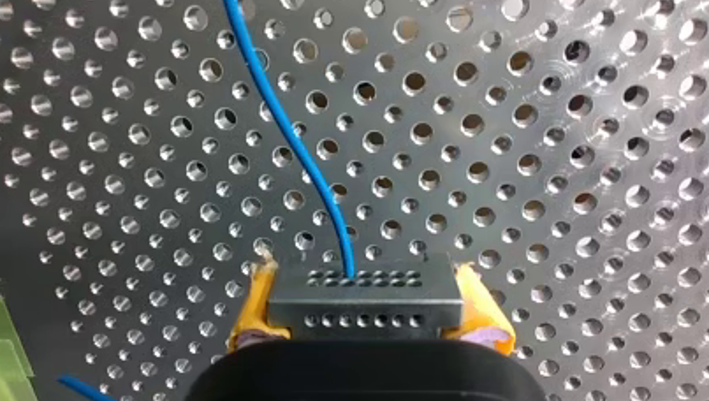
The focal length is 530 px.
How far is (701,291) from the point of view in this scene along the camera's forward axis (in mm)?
226

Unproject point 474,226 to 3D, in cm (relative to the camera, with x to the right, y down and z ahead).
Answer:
(5.2, 1.1, 22.8)

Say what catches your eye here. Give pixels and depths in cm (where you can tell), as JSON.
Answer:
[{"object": "black connector", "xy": [368, 310], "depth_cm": 10.7}, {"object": "blue cable", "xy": [289, 138]}]

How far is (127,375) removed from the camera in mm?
283

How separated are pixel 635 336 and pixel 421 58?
0.16 m

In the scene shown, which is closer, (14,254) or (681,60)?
(681,60)

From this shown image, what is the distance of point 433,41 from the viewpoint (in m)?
0.20

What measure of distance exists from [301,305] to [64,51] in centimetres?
18.2

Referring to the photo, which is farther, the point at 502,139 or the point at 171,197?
the point at 171,197

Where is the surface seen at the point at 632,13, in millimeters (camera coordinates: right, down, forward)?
(100, -67, 192)

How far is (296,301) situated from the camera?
0.11 m

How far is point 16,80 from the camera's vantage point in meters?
0.23

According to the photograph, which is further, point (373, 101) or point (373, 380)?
point (373, 101)

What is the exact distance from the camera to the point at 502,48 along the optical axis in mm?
202

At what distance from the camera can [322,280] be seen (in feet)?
0.38

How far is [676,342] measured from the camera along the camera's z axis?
236mm

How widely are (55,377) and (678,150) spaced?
12.73 inches

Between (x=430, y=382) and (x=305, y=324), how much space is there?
0.04 metres
